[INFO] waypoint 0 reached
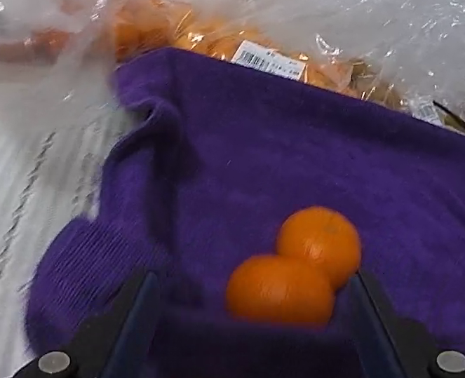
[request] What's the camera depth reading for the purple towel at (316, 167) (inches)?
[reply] That's 11.3in.
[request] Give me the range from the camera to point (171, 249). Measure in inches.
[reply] I'd estimate 7.4in.
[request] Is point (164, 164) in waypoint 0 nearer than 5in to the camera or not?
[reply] nope
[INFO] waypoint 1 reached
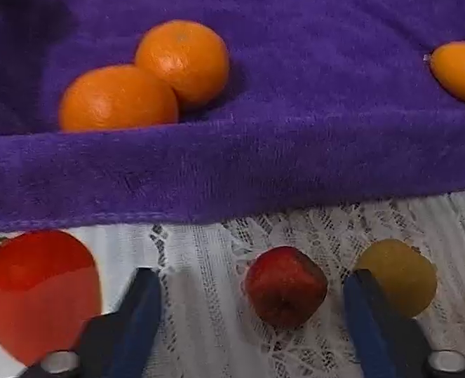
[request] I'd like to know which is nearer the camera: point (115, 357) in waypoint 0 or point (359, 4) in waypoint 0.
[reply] Going with point (115, 357) in waypoint 0.
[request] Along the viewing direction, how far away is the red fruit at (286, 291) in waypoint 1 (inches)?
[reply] The depth is 4.8in.
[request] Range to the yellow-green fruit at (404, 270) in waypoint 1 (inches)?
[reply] The depth is 4.9in.
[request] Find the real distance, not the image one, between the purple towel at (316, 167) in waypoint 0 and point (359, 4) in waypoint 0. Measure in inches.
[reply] Estimated: 8.1in.
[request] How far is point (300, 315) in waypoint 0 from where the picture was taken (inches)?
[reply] 5.9in or so.
